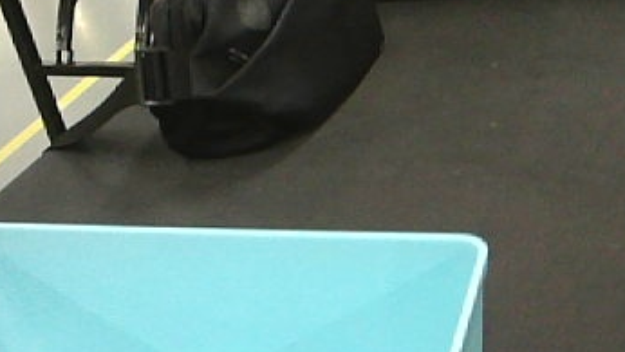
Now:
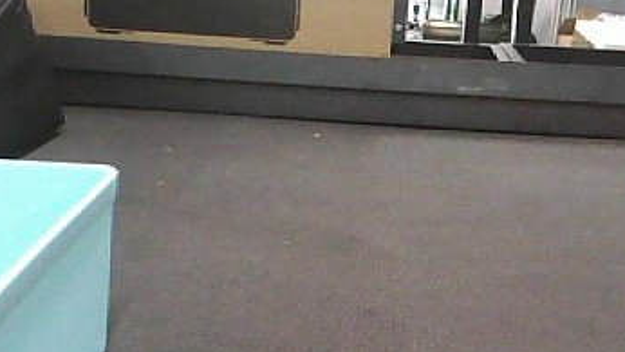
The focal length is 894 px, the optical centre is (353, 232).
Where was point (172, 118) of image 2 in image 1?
[493, 12]
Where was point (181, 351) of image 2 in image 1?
out of view
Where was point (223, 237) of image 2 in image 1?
[575, 209]
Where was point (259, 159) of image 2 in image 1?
[597, 70]
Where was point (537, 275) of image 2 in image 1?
out of view
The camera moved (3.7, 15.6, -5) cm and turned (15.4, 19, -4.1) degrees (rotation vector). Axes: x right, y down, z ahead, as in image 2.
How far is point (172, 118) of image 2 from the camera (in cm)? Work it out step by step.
Match in image 1: (493, 12)
Lens distortion: small
With the camera's turn undone = (493, 12) rotated by (-15.4, -19, 4.1) degrees = (199, 258)
Disparity in y = 258 - 118 = 140 px
Pixels from centre = 258 - 232 = 26 px
Depth = (focal length × move down - pixels from centre × move ahead) / disparity = (894 × 15.6 - 26 × (-5)) / 140 = (13946.4 - (-130)) / 140 = 14076.4 / 140 = 100.5 cm
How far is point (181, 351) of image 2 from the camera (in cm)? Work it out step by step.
Match in image 1: out of view, so can't triangulate
Estimated depth ≈ 50.0 cm
